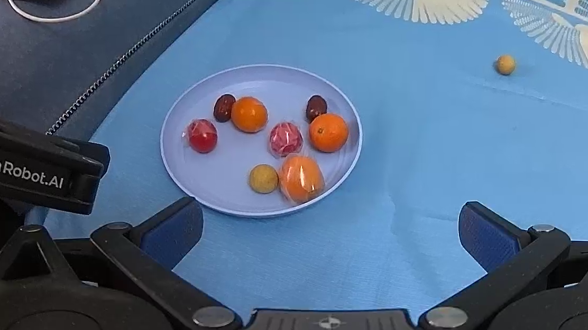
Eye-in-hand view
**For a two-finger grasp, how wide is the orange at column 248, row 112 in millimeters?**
38 mm

